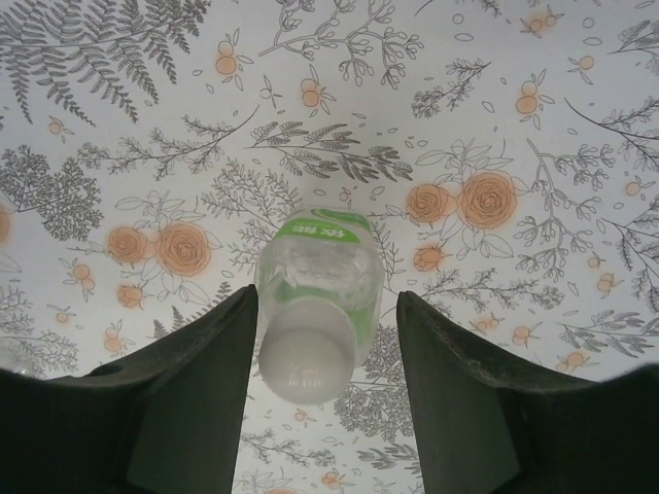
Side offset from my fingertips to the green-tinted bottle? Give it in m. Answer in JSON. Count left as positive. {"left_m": 0.005}
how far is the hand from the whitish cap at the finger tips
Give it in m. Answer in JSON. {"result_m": 0.025}
